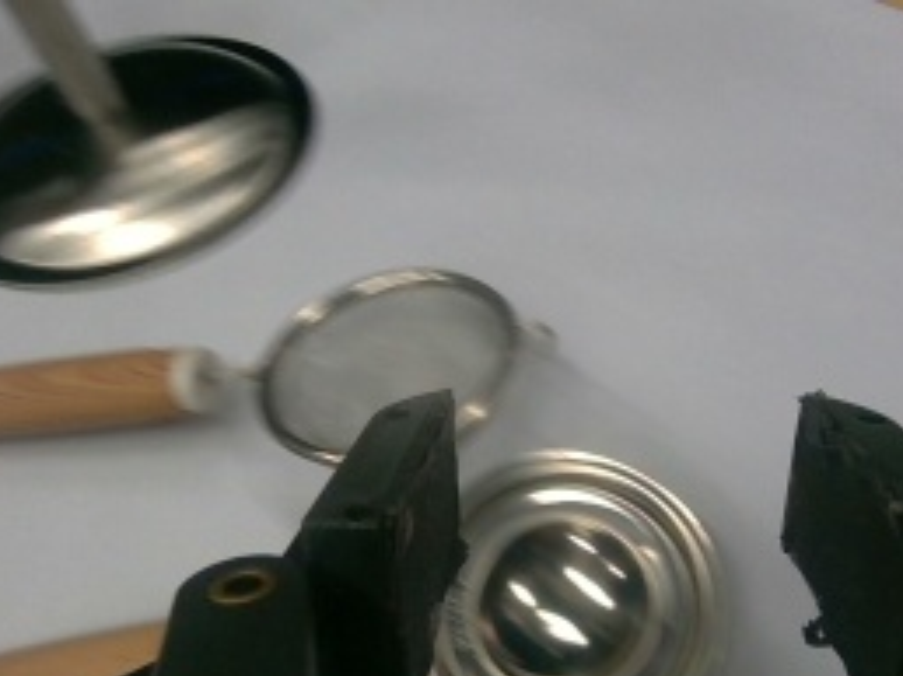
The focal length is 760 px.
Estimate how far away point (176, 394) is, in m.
0.199
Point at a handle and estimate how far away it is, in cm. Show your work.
Position in the image: (134, 387)
Edge pixels: (11, 366), (18, 433)
Size in the image = √((18 - 11)² + (433 - 366)²) = 67 px
Physical size ≈ 1.8 cm
Distance = focal length · physical size / size in the image = 760 · 1.8 / 67 = 20.4 cm
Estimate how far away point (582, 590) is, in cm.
17.8
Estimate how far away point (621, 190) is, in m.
0.269
